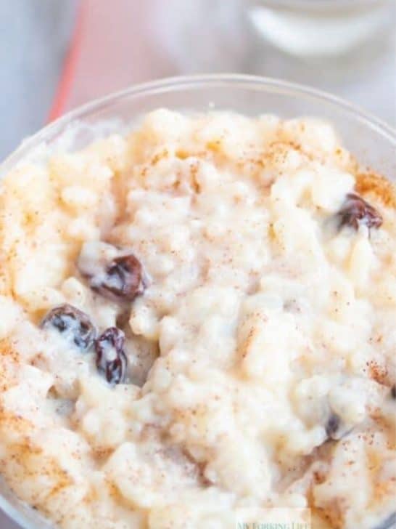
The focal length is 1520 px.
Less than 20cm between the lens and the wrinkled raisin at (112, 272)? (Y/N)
N.
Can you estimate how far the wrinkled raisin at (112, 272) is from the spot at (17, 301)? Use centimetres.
1.9
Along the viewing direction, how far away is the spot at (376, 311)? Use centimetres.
28.2
